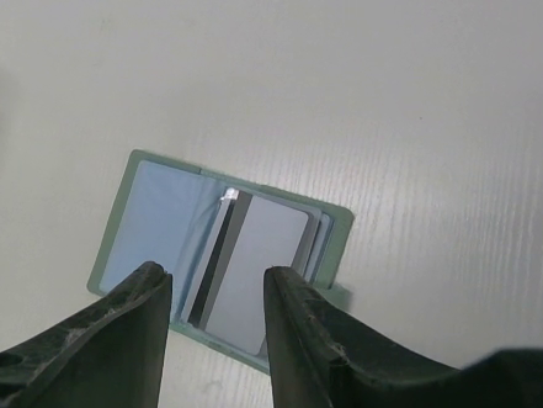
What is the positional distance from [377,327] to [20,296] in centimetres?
25.8

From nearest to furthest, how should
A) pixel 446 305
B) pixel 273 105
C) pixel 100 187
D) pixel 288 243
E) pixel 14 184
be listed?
1. pixel 446 305
2. pixel 288 243
3. pixel 273 105
4. pixel 100 187
5. pixel 14 184

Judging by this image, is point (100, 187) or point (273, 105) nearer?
point (273, 105)

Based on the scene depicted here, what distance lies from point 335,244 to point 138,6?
232 millimetres

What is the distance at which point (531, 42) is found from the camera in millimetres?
260

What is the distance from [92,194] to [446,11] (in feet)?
0.830

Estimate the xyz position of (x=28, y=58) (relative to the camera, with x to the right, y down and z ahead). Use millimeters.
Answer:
(-203, -122, 386)

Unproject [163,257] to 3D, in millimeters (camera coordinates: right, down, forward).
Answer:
(-69, 34, 304)

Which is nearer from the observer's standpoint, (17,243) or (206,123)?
(206,123)

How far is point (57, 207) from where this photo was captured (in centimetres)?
34.7

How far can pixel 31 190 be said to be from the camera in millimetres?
359

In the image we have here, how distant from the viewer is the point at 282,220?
27.8 centimetres

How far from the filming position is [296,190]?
11.36 inches

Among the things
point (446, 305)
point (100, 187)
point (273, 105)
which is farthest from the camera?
point (100, 187)

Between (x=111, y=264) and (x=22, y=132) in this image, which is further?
(x=22, y=132)

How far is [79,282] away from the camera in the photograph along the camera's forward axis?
0.328 meters

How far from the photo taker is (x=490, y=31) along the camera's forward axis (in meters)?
0.268

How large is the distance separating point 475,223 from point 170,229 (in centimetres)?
17.5

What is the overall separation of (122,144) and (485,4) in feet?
0.784

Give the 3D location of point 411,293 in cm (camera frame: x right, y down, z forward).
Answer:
(7.2, 4.7, 25.7)

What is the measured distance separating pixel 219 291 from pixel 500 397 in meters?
0.257

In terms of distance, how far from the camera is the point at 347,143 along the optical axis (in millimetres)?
283

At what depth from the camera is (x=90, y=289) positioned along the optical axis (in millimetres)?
322
